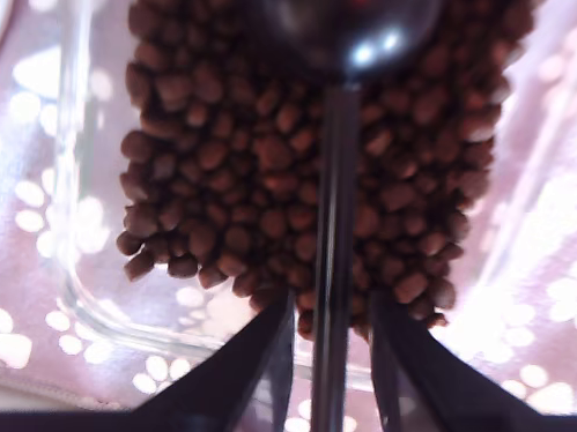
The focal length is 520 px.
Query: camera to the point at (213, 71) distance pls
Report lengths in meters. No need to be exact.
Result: ~0.14 meters
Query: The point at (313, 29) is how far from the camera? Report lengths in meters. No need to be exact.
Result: ~0.11 meters
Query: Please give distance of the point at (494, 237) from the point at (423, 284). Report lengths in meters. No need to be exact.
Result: ~0.07 meters
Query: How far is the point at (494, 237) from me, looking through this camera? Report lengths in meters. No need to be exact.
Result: ~0.20 meters
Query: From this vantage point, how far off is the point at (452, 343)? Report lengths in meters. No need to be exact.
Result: ~0.22 meters
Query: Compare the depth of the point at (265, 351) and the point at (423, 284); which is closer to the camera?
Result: the point at (265, 351)
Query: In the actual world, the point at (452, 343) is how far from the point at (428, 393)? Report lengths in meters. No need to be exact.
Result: ~0.15 meters
